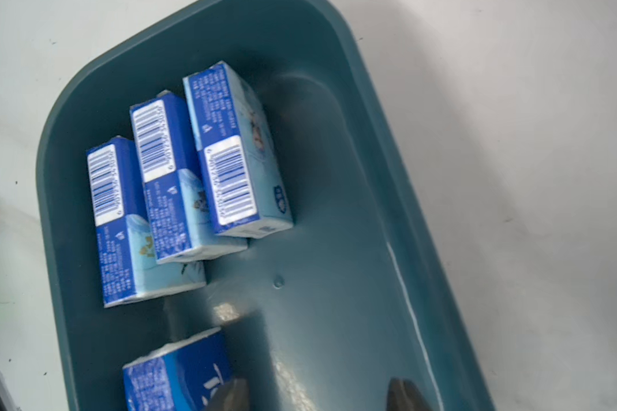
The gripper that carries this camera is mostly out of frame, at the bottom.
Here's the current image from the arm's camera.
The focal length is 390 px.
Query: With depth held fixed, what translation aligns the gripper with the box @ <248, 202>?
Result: left: 3.2 cm, up: 0.4 cm
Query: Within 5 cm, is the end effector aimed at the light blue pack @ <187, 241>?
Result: nope
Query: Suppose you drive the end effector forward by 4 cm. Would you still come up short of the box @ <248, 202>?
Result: yep
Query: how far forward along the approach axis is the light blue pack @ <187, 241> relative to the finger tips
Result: 8.4 cm
